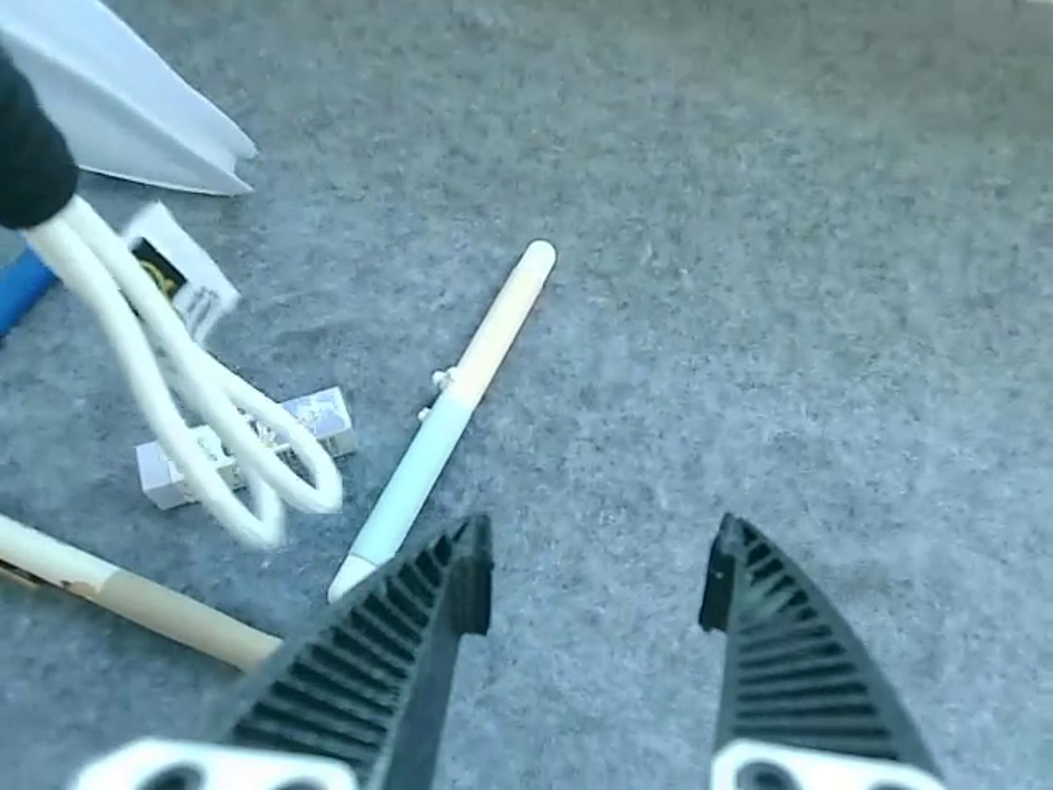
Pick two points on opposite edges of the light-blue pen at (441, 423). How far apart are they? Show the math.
Real size ≈ 1.4 cm
Opposite edges: (422, 412), (461, 434)
Size in pixels = sqrt((461 - 422)^2 + (434 - 412)^2) = 45 px
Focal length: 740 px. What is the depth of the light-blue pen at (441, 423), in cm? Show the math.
Distance from the camera = focal length * real size / size in pixels = 740 * 1.4 / 45 = 23.0 cm
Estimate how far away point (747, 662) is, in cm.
9.2
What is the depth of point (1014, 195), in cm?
31.3
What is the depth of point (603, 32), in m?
0.345
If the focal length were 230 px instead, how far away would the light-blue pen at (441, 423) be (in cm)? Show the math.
Distance from the camera = focal length * real size / size in pixels = 230 * 1.4 / 45 = 7.2 cm
